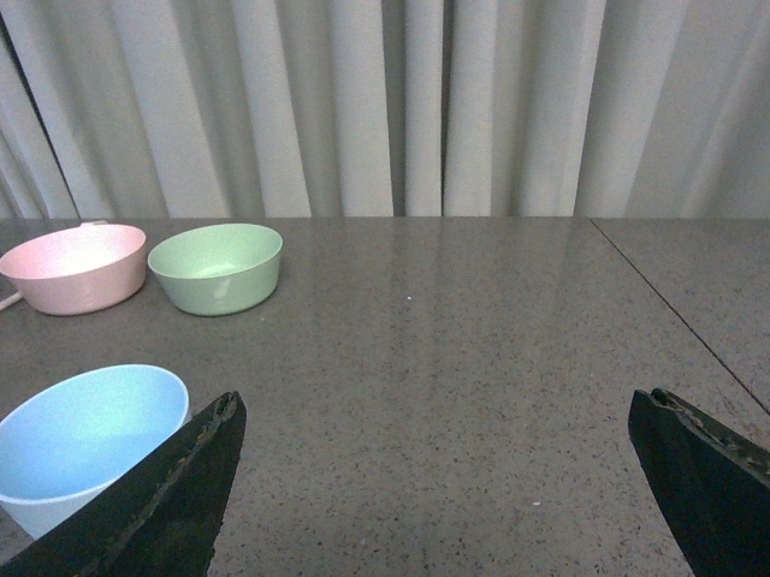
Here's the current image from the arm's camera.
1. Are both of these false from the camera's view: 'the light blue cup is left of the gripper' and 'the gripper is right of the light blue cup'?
No
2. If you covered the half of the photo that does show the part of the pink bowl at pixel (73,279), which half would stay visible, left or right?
Right
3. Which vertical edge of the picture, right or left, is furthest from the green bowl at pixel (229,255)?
Right
